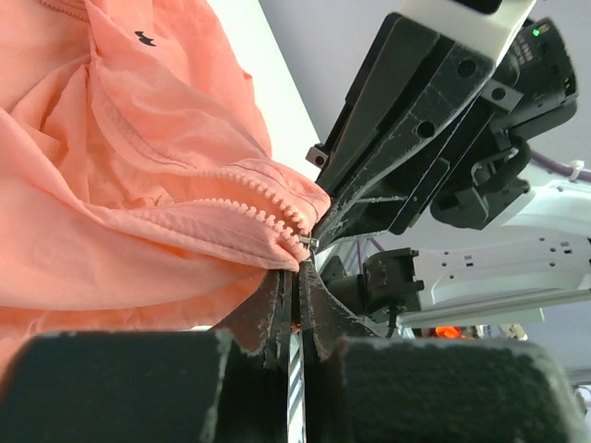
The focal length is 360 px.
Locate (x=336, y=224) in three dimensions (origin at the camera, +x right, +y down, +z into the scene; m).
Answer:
(0.019, 0.000, 0.166)

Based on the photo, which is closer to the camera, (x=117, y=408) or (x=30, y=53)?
(x=117, y=408)

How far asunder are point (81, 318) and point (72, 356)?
0.627ft

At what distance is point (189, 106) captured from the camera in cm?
24.0

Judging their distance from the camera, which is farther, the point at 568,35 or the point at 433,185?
the point at 568,35

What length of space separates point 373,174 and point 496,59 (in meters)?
0.081

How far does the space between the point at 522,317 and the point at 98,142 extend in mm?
857

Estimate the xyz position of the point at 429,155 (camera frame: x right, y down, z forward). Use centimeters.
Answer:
(7.0, -3.6, 18.9)

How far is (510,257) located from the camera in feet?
1.434

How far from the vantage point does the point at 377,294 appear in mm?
476

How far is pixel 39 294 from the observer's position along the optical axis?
0.172 m

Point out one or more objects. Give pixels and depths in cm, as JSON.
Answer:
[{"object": "metal slider", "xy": [307, 242], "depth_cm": 14.0}]

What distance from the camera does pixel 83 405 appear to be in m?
0.030

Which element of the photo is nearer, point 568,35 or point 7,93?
point 7,93

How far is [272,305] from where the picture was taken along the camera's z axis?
0.095 meters

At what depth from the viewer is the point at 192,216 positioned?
5.77 inches

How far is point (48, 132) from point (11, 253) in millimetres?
115

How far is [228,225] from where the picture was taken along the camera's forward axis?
0.460ft
